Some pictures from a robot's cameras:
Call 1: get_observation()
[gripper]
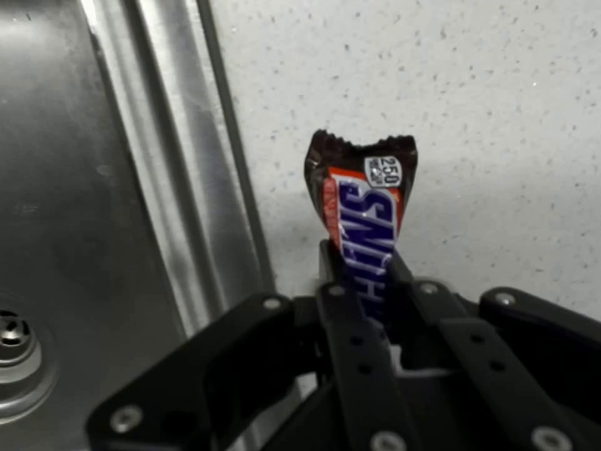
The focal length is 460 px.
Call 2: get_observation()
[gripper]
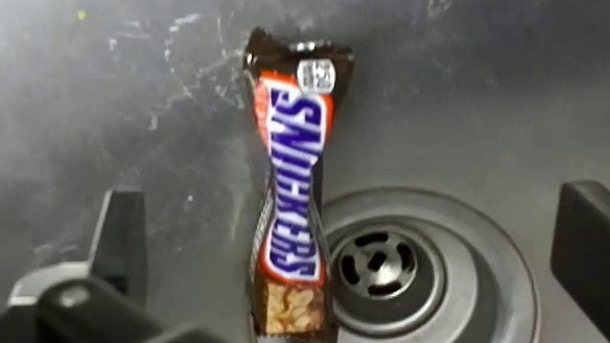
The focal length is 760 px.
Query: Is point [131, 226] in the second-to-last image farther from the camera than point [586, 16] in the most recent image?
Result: Yes
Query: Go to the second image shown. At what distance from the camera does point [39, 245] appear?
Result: 0.300 metres
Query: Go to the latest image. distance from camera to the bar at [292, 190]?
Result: 0.272 metres
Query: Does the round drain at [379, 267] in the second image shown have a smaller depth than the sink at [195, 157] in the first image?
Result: No
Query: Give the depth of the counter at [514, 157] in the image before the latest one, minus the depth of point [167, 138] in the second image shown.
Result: -0.042 metres
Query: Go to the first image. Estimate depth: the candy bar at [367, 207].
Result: 0.149 metres
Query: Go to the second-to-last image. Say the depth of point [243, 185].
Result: 0.217 metres
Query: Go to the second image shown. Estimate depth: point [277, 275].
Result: 0.287 metres
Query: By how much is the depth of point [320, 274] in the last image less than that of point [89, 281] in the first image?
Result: 0.053 metres
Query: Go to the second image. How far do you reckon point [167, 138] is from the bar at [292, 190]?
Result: 0.054 metres
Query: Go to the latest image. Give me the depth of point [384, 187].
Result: 0.299 metres
